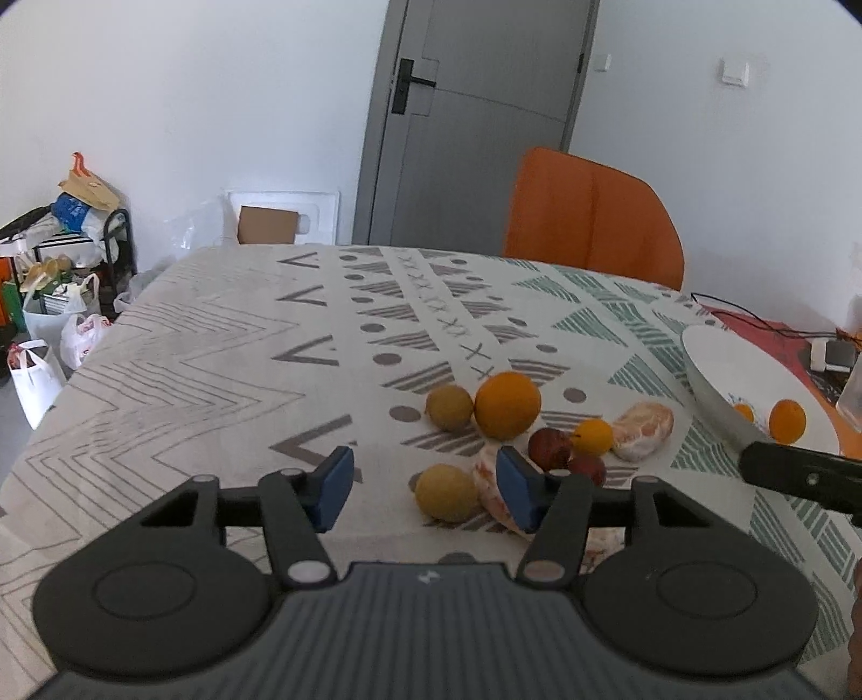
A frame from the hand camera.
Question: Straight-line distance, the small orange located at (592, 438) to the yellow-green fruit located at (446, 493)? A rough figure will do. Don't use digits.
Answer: four inches

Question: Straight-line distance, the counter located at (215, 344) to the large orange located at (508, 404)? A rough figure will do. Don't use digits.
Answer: eight inches

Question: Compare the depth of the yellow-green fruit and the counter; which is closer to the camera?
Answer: the yellow-green fruit

